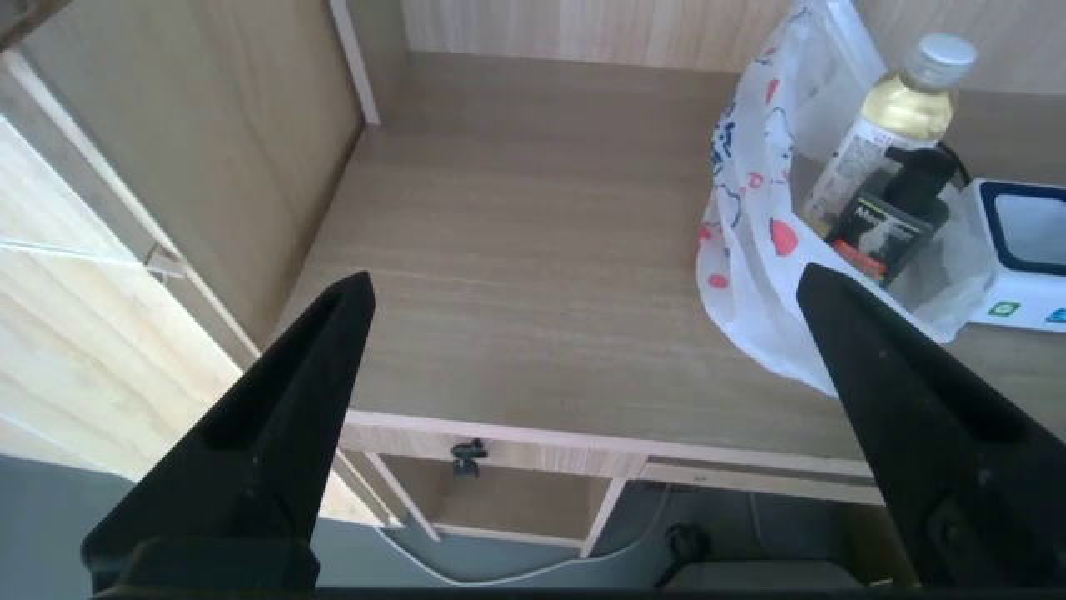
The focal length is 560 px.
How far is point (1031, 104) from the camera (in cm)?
61.9
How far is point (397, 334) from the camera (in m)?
0.44
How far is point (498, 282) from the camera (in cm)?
46.7
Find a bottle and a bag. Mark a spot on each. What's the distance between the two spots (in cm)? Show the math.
Bottle: at (893, 215), depth ≈ 39.6 cm
Bag: at (826, 75), depth ≈ 51.3 cm
Difference in the image plane ≈ 15.1 cm
Depth difference = 51.3 - 39.6 = 11.7 cm
Straight-line distance = √(difference in the image plane² + depth difference²) = √(15.1² + 11.7²) = 19.1 cm
